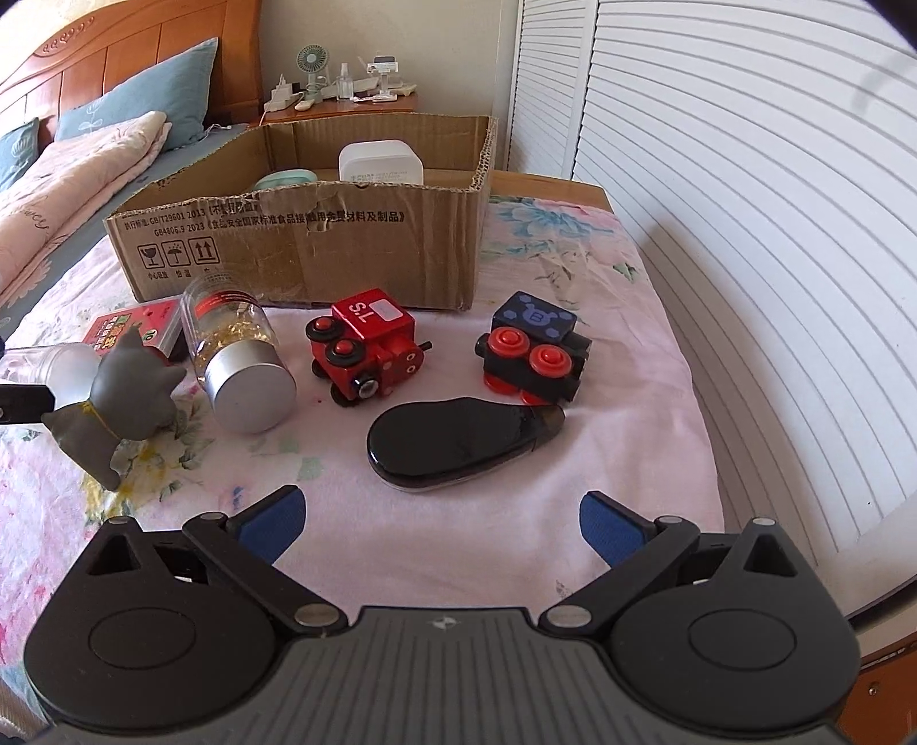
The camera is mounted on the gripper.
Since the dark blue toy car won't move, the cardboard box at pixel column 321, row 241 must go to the right in the image to meet it.
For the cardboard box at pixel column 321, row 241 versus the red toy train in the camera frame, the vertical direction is up.
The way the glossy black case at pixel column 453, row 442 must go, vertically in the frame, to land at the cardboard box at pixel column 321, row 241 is up.
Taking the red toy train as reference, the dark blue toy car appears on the right side in the photo.
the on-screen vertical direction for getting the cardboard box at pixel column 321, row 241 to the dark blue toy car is down
